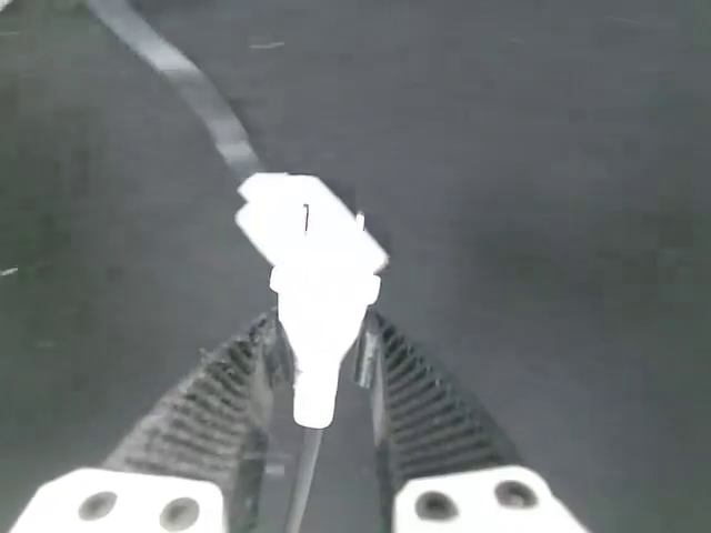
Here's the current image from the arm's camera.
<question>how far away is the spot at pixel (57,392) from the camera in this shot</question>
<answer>The camera is 0.226 metres from the spot at pixel (57,392).</answer>
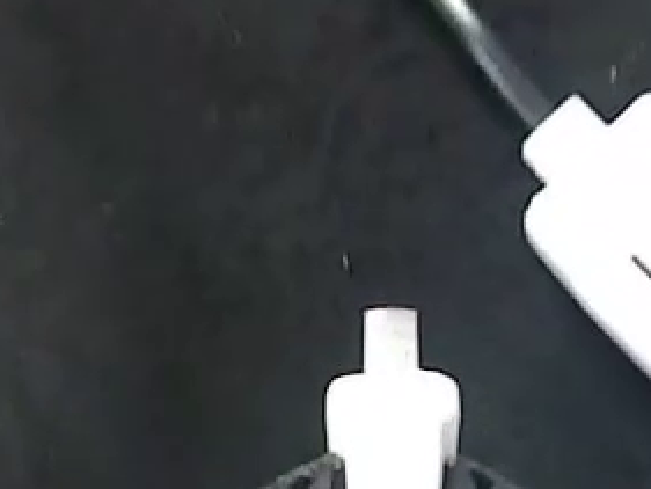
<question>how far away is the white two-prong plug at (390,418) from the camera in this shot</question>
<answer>The camera is 0.125 metres from the white two-prong plug at (390,418).</answer>
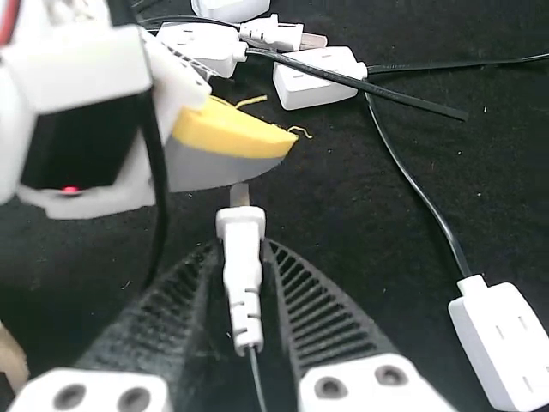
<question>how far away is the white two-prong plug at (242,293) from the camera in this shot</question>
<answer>The camera is 0.114 metres from the white two-prong plug at (242,293).</answer>
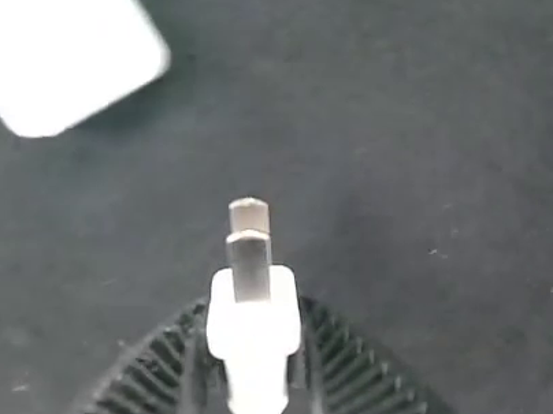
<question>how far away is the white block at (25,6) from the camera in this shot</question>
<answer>The camera is 0.115 metres from the white block at (25,6).</answer>
